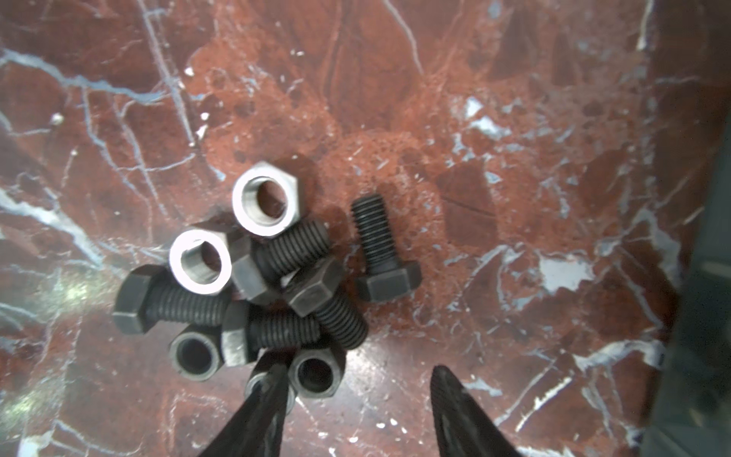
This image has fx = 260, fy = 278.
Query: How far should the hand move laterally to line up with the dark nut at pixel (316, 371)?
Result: 1.5 centimetres left.
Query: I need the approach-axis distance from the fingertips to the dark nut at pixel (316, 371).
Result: 1.1 centimetres.
